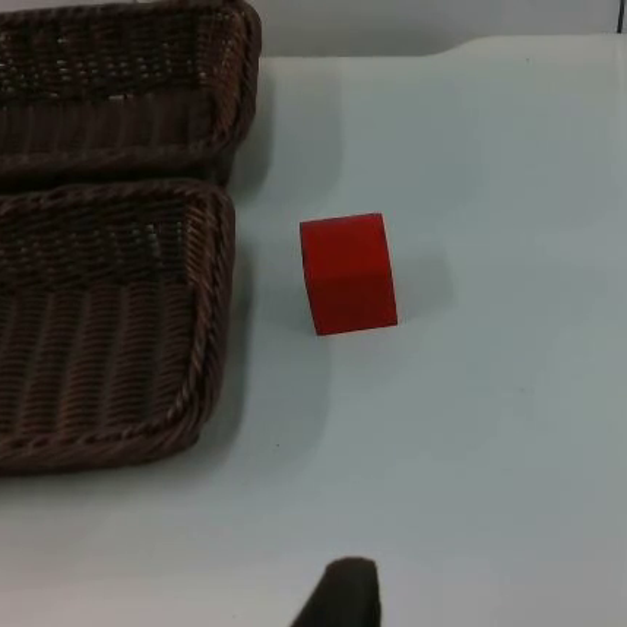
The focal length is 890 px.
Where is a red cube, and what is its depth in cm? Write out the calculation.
Position in the image: (347, 274)
Edges: (340, 217), (356, 330)
Apparent size = sqrt((356 - 340)**2 + (330 - 217)**2) = 114 px
Actual size ~ 6.6 cm
Distance = focal length * actual size / apparent size = 890 * 6.6 / 114 = 51.5 cm
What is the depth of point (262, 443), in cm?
48.1
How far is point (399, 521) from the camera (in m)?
0.445
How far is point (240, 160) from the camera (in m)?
0.648
